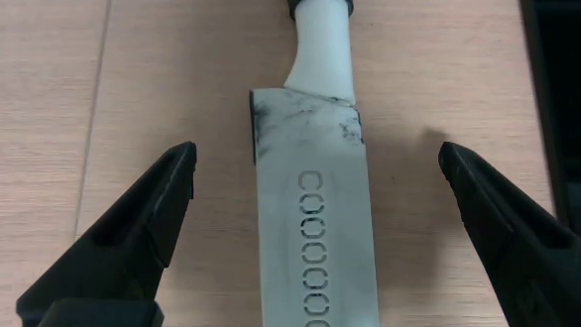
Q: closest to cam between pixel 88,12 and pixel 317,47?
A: Pixel 317,47 is in front.
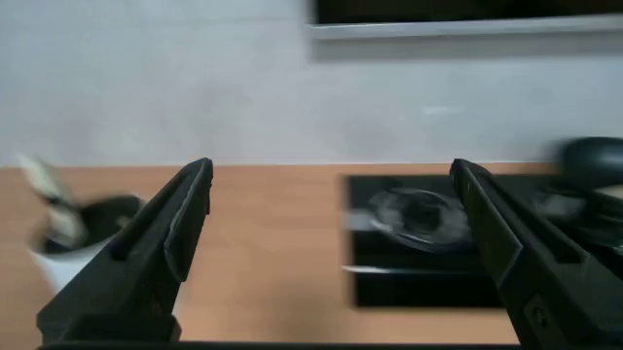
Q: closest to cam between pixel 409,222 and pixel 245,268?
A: Pixel 245,268 is in front.
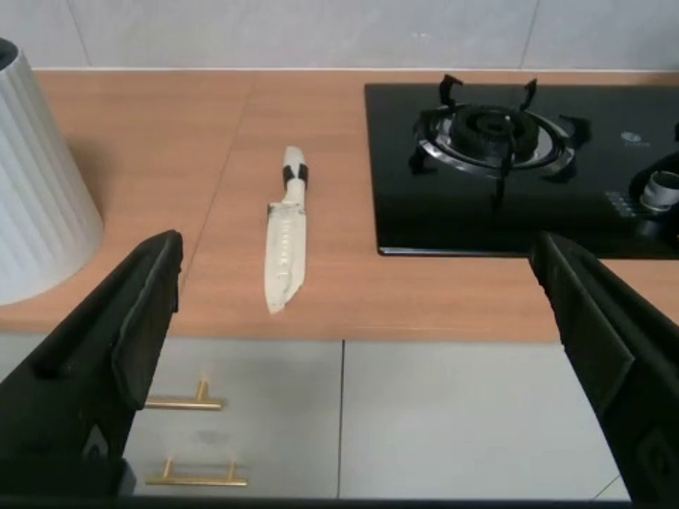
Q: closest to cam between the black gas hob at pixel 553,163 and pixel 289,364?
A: Pixel 289,364 is in front.
